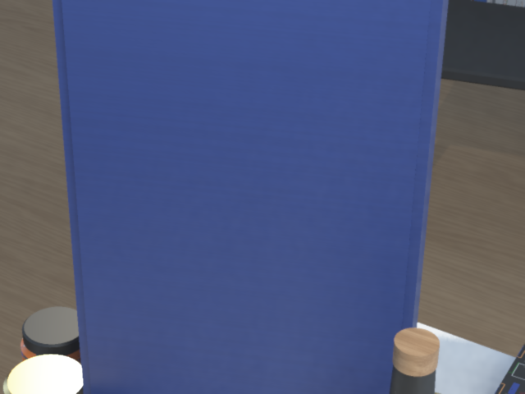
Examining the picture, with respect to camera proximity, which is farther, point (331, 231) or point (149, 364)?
point (149, 364)

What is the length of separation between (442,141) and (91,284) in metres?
2.630

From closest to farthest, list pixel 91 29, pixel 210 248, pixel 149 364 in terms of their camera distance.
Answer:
pixel 91 29 → pixel 210 248 → pixel 149 364

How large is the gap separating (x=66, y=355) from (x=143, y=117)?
1.023 feet

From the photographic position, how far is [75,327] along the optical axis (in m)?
1.151

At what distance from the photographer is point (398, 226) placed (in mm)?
924

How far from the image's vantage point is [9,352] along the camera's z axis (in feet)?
8.941

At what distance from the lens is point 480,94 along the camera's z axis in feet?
12.436

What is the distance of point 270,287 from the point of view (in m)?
0.973

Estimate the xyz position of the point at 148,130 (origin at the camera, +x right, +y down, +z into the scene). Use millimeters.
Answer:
(-83, -48, 919)

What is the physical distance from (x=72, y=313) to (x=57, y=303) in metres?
1.740

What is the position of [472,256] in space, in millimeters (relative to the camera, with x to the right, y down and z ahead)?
(506, 143, 3060)

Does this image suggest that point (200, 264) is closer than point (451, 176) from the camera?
Yes

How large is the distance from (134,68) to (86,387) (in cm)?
30.8

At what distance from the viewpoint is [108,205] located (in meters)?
0.960

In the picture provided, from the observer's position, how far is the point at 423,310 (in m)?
2.872

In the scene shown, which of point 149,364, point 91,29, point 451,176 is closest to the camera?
point 91,29

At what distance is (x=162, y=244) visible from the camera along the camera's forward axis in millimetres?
969

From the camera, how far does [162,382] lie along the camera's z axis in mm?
1042

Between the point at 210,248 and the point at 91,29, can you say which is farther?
the point at 210,248

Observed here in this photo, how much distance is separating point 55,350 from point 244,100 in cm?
35.8

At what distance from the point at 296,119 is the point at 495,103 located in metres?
2.933

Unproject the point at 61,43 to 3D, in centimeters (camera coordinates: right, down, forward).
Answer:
(-14.3, -10.9, 89.8)
